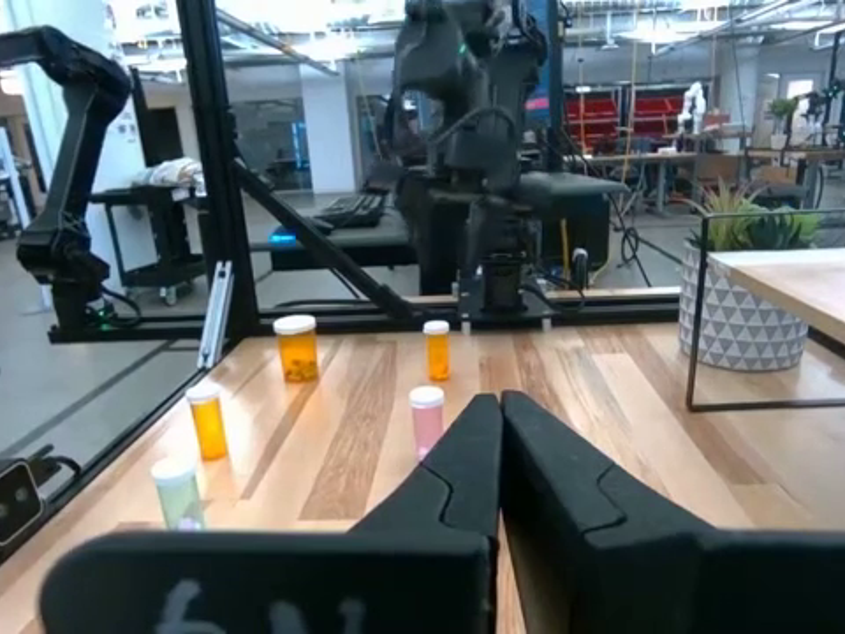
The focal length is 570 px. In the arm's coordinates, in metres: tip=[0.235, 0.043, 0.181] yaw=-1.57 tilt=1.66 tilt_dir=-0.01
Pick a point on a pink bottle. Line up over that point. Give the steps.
Pink bottle: pixel (426, 397)
Spot straight below the gripper: below the image
Gap right in the image ≈ -0.037 m
Gap up in the image ≈ 0.313 m
Image right, in the arm's axes = (cos(yaw), sin(yaw)) = (cos(-1.57), sin(-1.57)) = (0.001, -1.000)
Image up, in the arm's axes = (-sin(yaw), cos(yaw)) = (1.000, 0.001)
Move = gap right × image right + gap up × image up = -0.037 × (0.001, -1.000) + 0.313 × (1.000, 0.001) = (0.313, 0.037) m
New position = tip + move = (0.235, 0.043) + (0.313, 0.037) = (0.548, 0.080) m
Distance to move = √(0.313² + 0.037²) = 0.315 m
Already lined up (within 0.02 m)? 0.315 ≥ 0.02, so no
